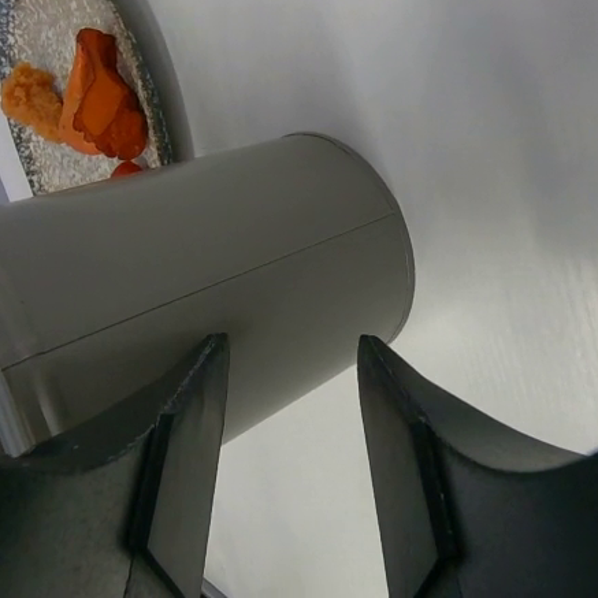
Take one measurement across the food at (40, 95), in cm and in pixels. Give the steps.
Actual size: about 4.0 cm
Opposite edges: (24, 123), (52, 76)
Size in the image = sqrt((52 - 24)^2 + (123 - 76)^2) = 55 px
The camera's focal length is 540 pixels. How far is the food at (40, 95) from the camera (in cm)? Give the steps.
Distance = focal length * actual size / size in the image = 540 * 4.0 / 55 = 39.3 cm
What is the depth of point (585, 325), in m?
0.16
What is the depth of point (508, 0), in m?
0.15
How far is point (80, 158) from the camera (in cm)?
41.3
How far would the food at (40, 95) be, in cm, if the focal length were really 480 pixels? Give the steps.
Distance = focal length * actual size / size in the image = 480 * 4.0 / 55 = 34.9 cm
